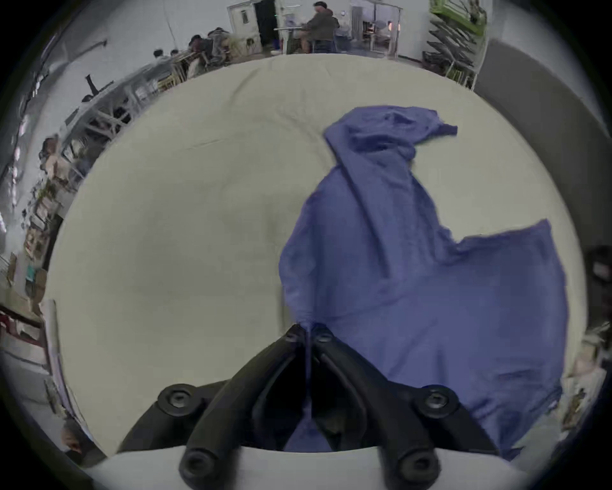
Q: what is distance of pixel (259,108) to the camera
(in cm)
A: 24.8 cm from the camera.
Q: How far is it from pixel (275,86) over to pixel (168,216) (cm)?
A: I'd say 35.9 cm.
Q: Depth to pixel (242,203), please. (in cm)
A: Approximately 17.6 cm.
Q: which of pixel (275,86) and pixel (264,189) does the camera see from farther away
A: pixel (275,86)
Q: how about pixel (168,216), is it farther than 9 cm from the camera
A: Yep
